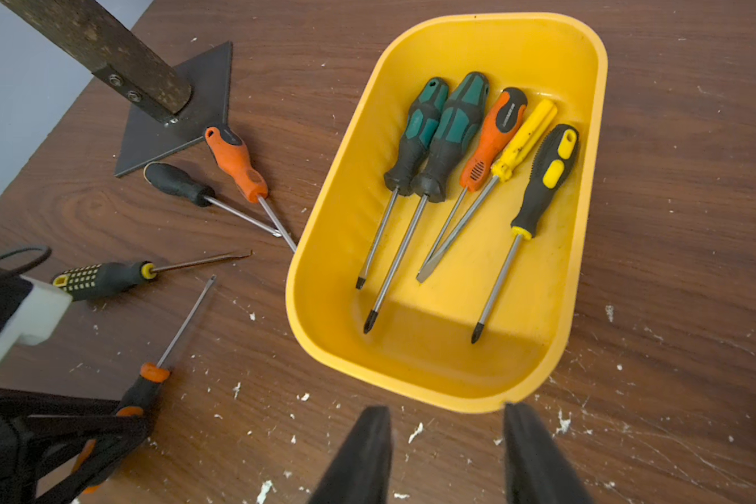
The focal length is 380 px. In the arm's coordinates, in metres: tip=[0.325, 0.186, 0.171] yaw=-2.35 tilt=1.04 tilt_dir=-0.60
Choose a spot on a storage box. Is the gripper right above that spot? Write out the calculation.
Storage box: at (340, 199)
Going straight down, the gripper lands at: (515, 450)
Offset right in the picture: about -0.102 m
Offset up in the picture: about 0.141 m
Picture right, in the arm's axes = (cos(yaw), sin(yaw)) = (cos(-2.35), sin(-2.35)) = (-0.703, -0.711)
Picture up, in the arm's axes = (-sin(yaw), cos(yaw)) = (0.711, -0.703)
Move = offset right * picture right + offset up * picture up = -0.102 * (-0.703, -0.711) + 0.141 * (0.711, -0.703) = (0.172, -0.027) m
New position = tip + move = (0.325, 0.186) + (0.172, -0.027) = (0.497, 0.159) m
Length of the move = sqrt(0.172^2 + (-0.027)^2) = 0.174 m
Lined up (within 0.02 m)? 0.174 >= 0.02, so no
